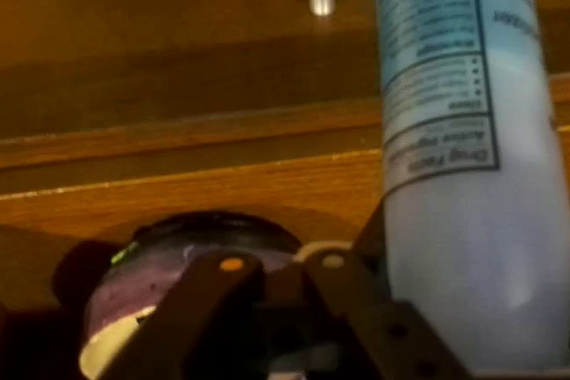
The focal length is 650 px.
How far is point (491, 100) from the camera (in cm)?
14.3
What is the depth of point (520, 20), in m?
0.16
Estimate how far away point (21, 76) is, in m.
0.26
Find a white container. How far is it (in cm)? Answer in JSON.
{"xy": [476, 198], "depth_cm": 13.3}
